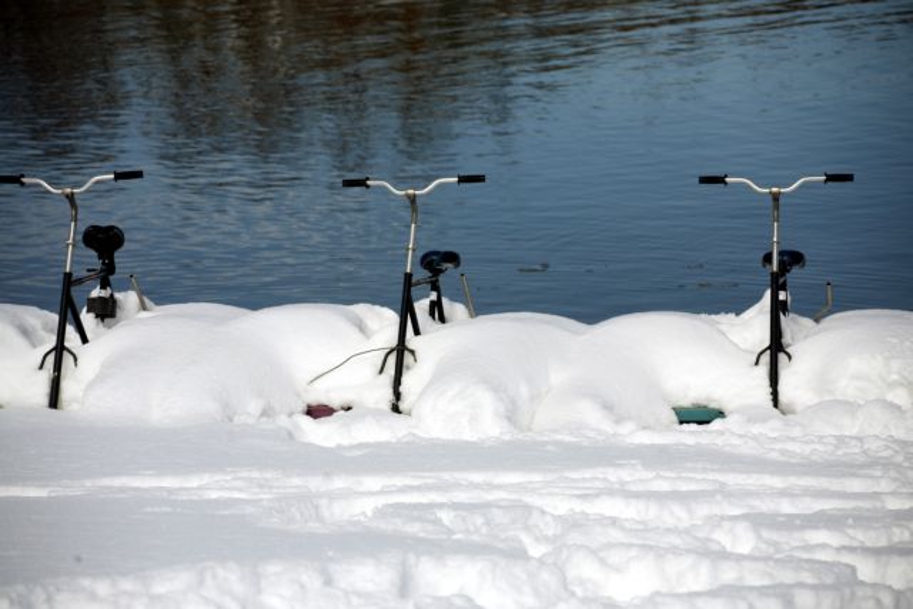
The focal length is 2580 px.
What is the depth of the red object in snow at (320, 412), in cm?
1626.6
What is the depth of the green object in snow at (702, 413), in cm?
1583.6
